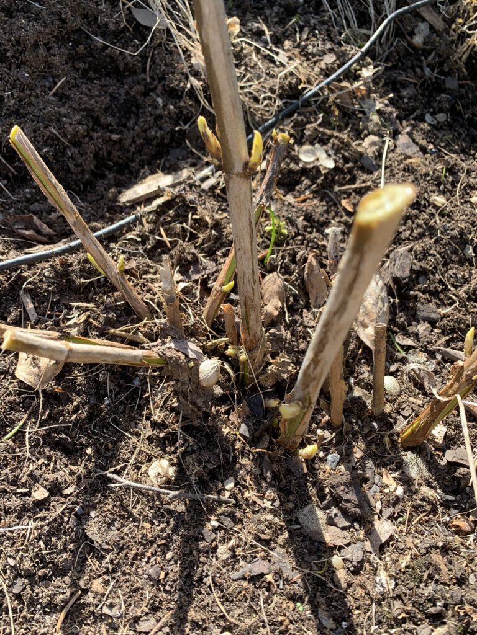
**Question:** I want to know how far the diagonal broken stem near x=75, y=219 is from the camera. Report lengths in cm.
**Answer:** 39.7 cm.

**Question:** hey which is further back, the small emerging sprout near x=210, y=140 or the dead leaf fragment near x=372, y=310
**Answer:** The dead leaf fragment.

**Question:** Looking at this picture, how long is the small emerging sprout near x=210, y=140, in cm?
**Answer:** 2.5 cm.

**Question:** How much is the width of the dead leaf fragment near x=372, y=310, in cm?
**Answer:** 2.0 cm.

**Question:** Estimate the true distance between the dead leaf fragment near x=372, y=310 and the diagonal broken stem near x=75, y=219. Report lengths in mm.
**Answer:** 204 mm.

